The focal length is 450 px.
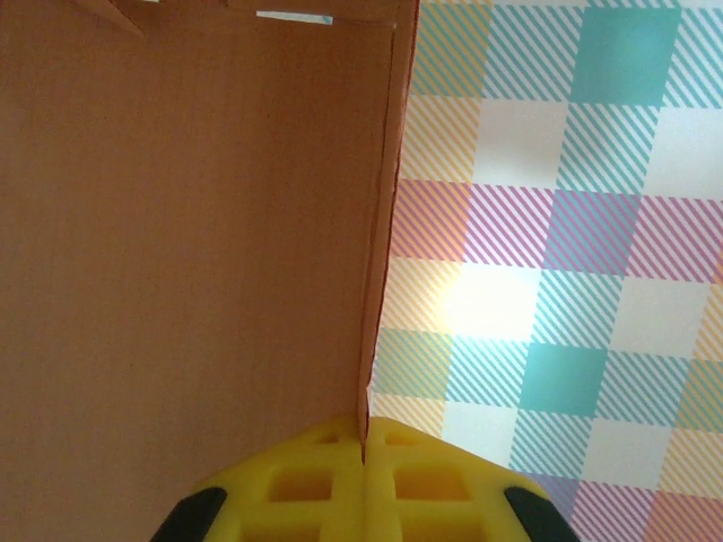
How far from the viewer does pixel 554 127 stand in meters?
0.453

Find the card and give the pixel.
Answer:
(192, 226)

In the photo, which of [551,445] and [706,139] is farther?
[551,445]

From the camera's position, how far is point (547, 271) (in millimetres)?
490

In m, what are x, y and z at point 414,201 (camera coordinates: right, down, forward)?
(0.064, -0.078, 0.490)

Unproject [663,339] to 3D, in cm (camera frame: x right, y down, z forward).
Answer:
(34.3, 7.5, 49.0)

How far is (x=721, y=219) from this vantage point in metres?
0.453

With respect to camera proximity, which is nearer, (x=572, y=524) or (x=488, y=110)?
(x=488, y=110)

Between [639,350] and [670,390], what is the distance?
0.201ft

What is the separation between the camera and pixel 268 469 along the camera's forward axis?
7.1 centimetres

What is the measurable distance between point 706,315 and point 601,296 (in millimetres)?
112

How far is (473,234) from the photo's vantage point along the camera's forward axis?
49.0cm

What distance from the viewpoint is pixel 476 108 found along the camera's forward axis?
18.04 inches

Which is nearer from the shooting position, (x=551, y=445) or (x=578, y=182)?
(x=578, y=182)

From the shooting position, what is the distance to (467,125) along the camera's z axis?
1.520 ft

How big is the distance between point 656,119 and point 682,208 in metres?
0.096

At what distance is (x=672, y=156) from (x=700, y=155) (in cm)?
2.6

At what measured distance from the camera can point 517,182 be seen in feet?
1.544
